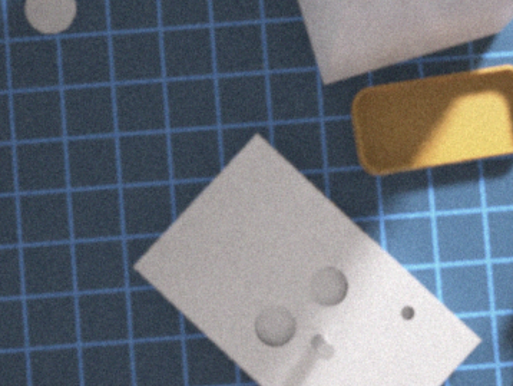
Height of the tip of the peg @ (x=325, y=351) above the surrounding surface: 4.0 centimeters
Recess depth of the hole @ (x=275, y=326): 1.5 centimeters
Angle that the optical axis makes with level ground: 83°
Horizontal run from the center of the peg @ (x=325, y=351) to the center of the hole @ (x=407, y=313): 4.3 centimeters
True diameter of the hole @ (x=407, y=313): 0.7 centimeters
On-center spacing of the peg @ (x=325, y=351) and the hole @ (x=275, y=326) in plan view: 2.2 centimeters
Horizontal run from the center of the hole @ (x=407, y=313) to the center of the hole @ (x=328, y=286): 3.8 centimeters
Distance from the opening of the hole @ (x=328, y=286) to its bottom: 1.2 centimeters
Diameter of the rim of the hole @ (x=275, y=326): 1.9 centimeters
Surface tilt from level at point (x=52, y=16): 0°
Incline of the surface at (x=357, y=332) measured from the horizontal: 0°
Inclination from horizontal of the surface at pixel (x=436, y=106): 0°
